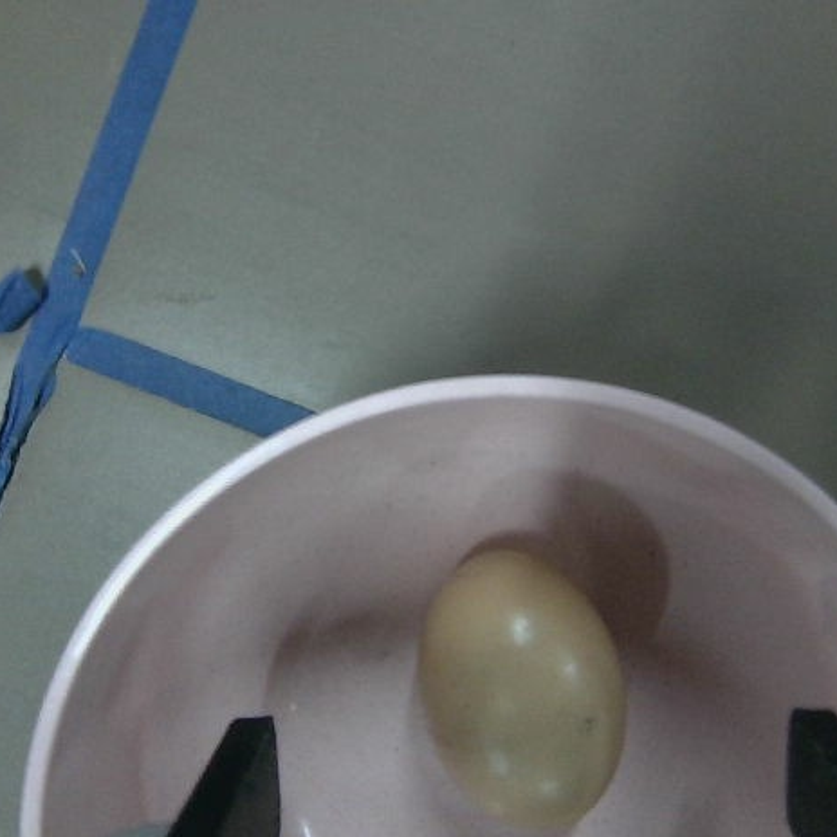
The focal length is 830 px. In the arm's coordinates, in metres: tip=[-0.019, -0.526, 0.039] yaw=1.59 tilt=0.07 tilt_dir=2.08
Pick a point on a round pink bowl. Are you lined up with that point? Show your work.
Round pink bowl: at (331, 542)
Spot straight below the gripper: (522, 724)
Error right in the picture ≈ -0.038 m
Error up in the picture ≈ 0.033 m
Picture right, in the arm's axes = (cos(yaw), sin(yaw)) = (cos(1.59), sin(1.59)) = (-0.019, 1.000)
Picture up, in the arm's axes = (-sin(yaw), cos(yaw)) = (-1.000, -0.019)
Move = error right × picture right + error up × picture up = -0.038 × (-0.019, 1.000) + 0.033 × (-1.000, -0.019) = (-0.032, -0.039) m
Goal = tip + move = (-0.019, -0.526) + (-0.032, -0.039) = (-0.051, -0.565) m
Length of the move = √((-0.032)² + (-0.039)²) = 0.050 m
Lined up (within 0.02 m)? 0.050 ≥ 0.02, so no
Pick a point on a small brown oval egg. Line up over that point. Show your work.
Small brown oval egg: at (518, 689)
Spot straight below the gripper: (522, 724)
Error right in the picture ≈ -0.001 m
Error up in the picture ≈ 0.006 m
Picture right, in the arm's axes = (cos(yaw), sin(yaw)) = (cos(1.59), sin(1.59)) = (-0.019, 1.000)
Picture up, in the arm's axes = (-sin(yaw), cos(yaw)) = (-1.000, -0.019)
Move = error right × picture right + error up × picture up = -0.001 × (-0.019, 1.000) + 0.006 × (-1.000, -0.019) = (-0.006, -0.001) m
Goal = tip + move = (-0.019, -0.526) + (-0.006, -0.001) = (-0.025, -0.527) m
Length of the move = √((-0.006)² + (-0.001)²) = 0.006 m
Lined up already (within 0.02 m)? 0.006 < 0.02, so yes
